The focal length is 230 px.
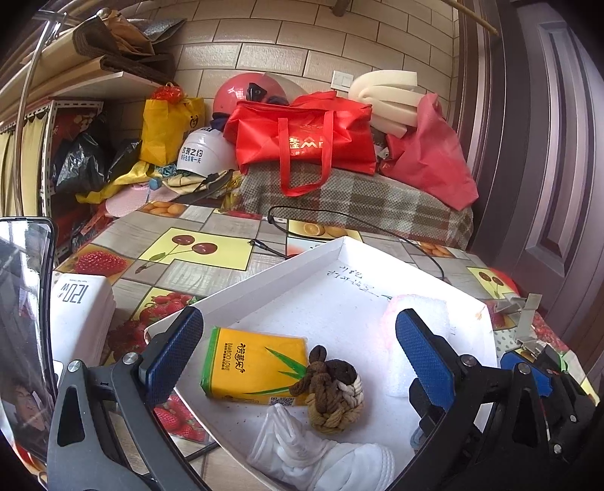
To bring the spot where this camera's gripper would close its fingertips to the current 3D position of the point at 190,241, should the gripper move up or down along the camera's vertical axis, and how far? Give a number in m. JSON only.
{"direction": "up", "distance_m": 0.043}

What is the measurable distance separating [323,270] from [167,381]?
0.877 feet

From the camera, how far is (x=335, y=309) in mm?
248

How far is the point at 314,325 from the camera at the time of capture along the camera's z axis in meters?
0.22

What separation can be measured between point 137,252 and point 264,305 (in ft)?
0.68

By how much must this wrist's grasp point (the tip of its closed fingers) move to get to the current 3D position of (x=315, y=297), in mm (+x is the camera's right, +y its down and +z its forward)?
(19, 23, 131)

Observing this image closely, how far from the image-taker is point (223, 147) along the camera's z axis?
62.8 cm

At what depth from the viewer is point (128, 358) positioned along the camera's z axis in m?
0.06

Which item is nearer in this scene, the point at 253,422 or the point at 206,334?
the point at 253,422

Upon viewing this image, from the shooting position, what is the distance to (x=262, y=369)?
0.14 meters

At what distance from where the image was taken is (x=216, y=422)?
0.11 metres

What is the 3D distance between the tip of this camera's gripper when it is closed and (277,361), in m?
0.05

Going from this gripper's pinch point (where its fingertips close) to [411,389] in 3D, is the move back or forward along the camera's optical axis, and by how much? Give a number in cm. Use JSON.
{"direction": "back", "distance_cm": 3.8}

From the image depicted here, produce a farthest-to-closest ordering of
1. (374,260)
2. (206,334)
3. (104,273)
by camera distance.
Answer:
1. (374,260)
2. (104,273)
3. (206,334)

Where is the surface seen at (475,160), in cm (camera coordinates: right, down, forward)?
(63.4, -31.2, 61.3)

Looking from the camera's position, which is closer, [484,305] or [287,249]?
[484,305]

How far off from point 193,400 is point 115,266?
0.22 meters

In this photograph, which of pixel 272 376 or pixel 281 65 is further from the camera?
pixel 281 65

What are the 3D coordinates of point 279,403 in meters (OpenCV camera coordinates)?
(-0.013, 0.105, 0.130)

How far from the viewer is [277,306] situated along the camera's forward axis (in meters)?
0.23

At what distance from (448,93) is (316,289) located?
111.9cm

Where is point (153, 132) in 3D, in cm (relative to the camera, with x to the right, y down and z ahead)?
(-44.8, -35.2, 54.7)

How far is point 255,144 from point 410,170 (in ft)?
1.42

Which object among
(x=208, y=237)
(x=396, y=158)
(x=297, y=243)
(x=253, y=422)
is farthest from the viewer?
(x=396, y=158)

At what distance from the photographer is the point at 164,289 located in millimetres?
228

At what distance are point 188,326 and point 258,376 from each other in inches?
2.64

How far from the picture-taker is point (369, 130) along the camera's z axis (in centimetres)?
56.8
